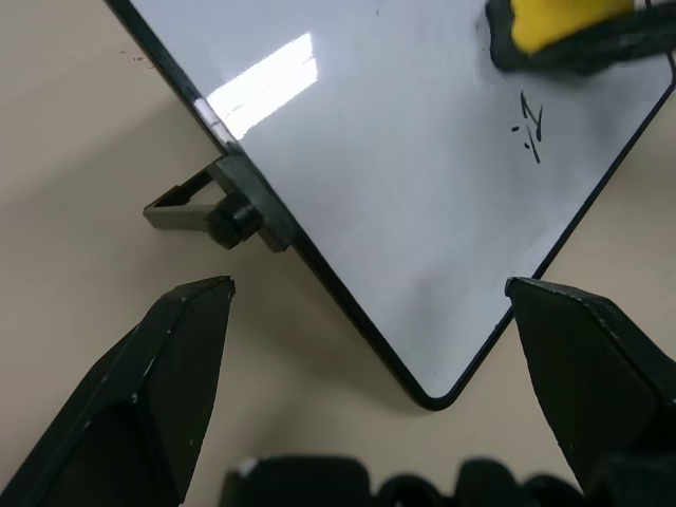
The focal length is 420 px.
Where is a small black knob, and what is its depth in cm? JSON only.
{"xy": [233, 221], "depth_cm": 9.5}
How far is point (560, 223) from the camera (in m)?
0.17
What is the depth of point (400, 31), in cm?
12.9
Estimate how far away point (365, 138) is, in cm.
12.1
